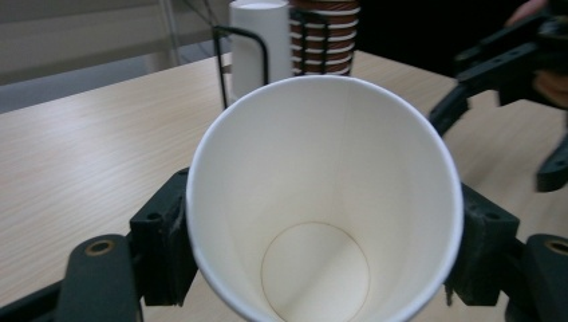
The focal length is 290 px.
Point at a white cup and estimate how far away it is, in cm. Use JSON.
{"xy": [324, 199], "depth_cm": 13.8}
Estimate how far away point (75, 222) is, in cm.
25.4
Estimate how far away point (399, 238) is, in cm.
9.5
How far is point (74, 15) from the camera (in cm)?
138.6
